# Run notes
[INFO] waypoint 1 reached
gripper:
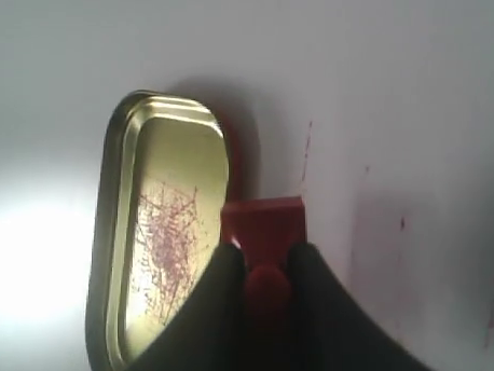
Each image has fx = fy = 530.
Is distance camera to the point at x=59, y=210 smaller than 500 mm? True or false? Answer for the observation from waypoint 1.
True

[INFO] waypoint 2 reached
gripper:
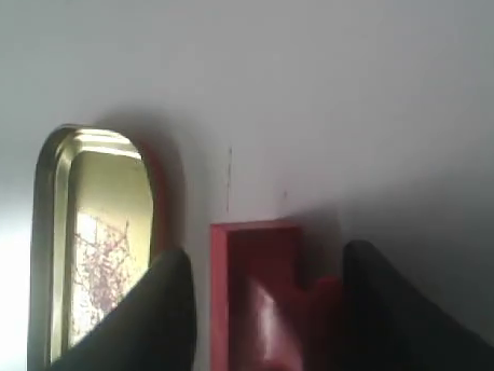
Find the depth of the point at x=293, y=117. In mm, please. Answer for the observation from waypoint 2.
139 mm

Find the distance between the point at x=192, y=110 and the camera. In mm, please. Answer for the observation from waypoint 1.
197 mm

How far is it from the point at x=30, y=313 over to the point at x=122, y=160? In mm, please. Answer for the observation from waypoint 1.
114 mm

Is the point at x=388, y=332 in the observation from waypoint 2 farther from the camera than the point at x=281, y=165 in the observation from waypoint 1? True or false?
False

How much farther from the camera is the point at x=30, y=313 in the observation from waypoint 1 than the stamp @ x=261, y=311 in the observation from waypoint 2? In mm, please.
169 mm

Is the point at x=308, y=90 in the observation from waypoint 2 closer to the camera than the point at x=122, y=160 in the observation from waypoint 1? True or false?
True

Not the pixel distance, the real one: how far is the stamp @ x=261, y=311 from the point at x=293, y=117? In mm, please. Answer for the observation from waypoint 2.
51 mm

